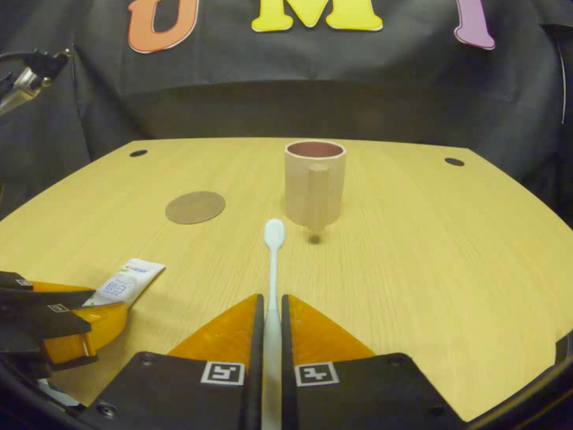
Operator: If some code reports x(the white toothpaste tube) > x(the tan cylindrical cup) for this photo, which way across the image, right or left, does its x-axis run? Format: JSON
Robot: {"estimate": "left"}
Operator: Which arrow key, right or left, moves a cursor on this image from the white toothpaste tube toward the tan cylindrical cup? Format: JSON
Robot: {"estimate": "right"}
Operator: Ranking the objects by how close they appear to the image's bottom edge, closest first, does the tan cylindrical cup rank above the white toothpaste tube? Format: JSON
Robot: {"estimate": "no"}
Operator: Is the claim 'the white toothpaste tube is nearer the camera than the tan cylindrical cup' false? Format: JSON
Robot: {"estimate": "no"}
